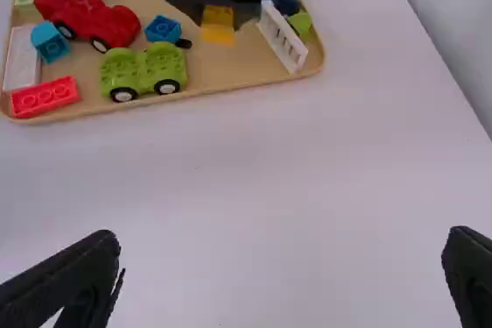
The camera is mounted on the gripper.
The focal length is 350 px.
**Question:** What's the lateral misalignment of the small yellow block at (216, 25) relative to the jaws? In mm, please. Return JSON. Count right as positive.
**Answer:** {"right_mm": -63}

**Question:** In the direction the gripper is pointing, how far off is the small yellow block at (216, 25)? In mm, please. Return JSON.
**Answer:** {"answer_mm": 259}

